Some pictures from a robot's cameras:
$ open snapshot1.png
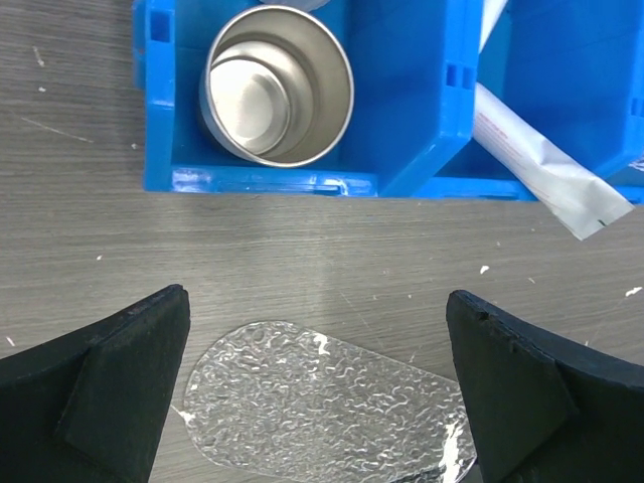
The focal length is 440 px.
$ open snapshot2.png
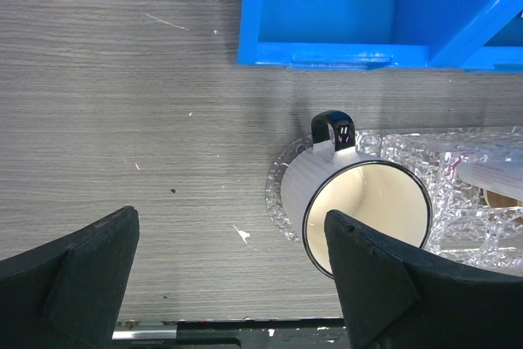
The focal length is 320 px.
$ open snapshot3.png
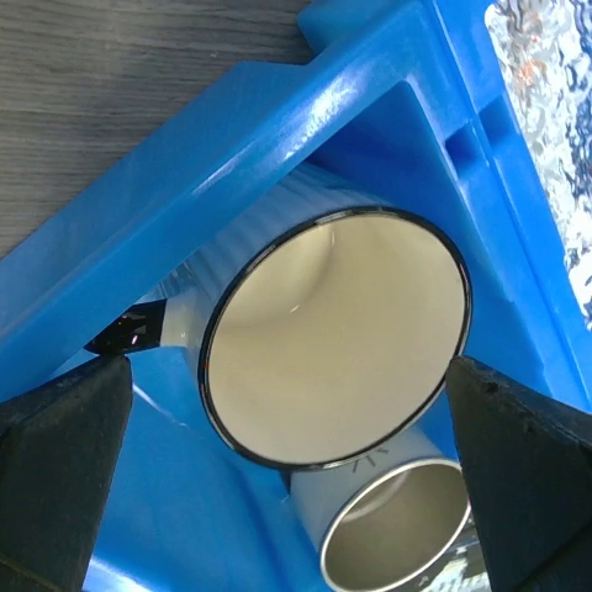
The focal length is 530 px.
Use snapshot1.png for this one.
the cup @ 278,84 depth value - 0.287m
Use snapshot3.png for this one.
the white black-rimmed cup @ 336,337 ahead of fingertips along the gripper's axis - 0.038m
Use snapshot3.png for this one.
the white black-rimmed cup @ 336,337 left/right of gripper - Right
